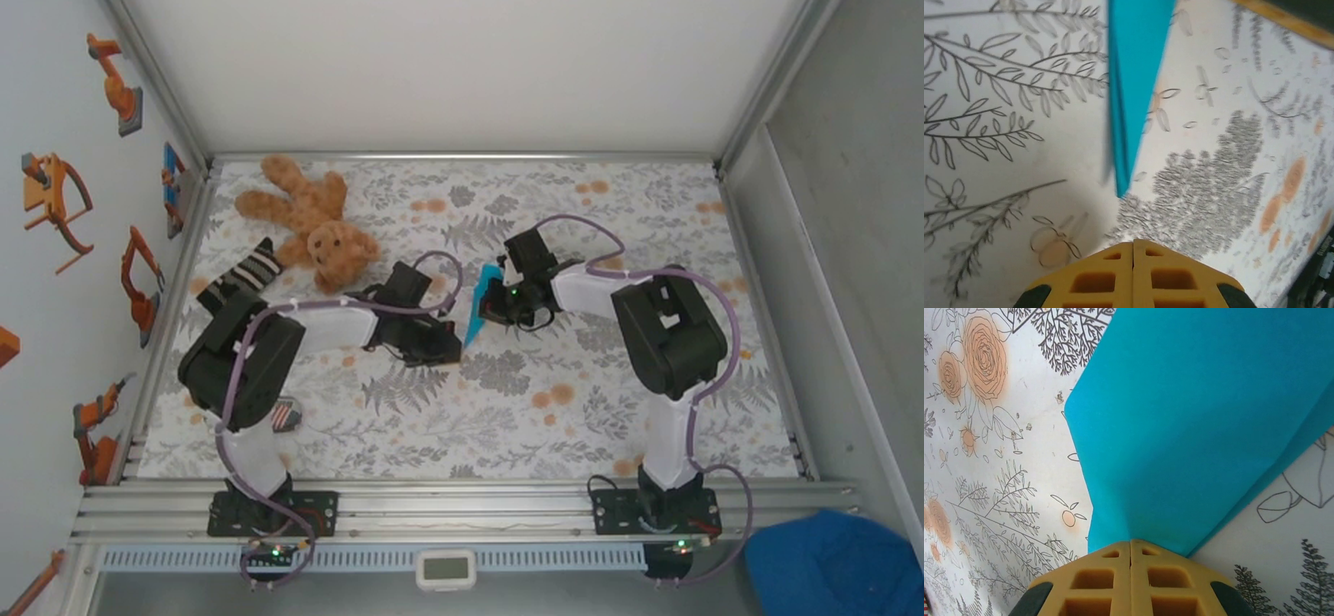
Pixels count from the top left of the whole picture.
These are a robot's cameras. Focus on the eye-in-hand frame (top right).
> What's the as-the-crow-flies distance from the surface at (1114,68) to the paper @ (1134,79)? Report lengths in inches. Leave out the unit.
0.3
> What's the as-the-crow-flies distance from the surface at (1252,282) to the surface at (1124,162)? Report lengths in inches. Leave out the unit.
7.5
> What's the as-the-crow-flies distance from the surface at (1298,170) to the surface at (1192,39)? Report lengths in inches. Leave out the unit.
7.0
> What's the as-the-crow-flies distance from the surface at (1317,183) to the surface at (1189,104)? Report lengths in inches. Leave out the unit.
9.4
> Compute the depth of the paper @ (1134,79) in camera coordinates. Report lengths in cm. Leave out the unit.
9.0
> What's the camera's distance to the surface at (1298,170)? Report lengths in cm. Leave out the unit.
22.6
